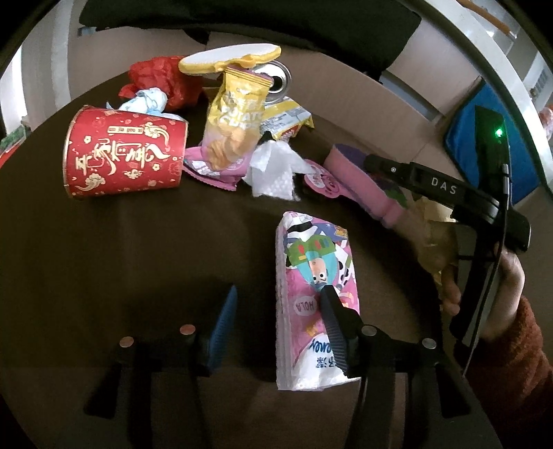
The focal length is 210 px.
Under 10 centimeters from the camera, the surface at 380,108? Nope.
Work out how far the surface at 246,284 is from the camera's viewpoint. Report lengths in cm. 13.2 centimeters.
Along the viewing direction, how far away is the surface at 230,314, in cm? 10.2 centimeters.
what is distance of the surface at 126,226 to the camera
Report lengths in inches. 4.7 inches.
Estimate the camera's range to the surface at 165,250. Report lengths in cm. 12.3 centimeters.
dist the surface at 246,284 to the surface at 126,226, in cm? 9.4 centimeters.
